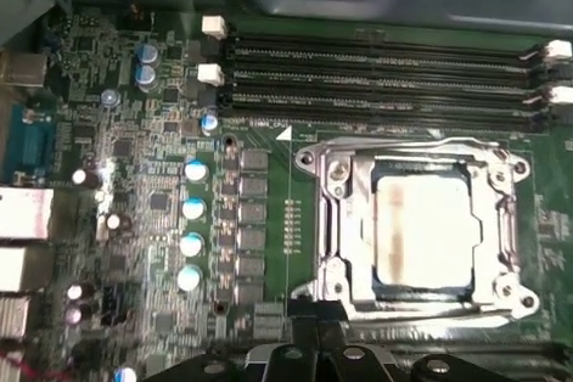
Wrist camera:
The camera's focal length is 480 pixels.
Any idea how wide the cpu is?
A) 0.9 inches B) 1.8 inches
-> B
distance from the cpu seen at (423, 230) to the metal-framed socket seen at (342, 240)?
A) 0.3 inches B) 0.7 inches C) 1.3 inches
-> C
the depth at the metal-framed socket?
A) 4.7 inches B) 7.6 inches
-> B
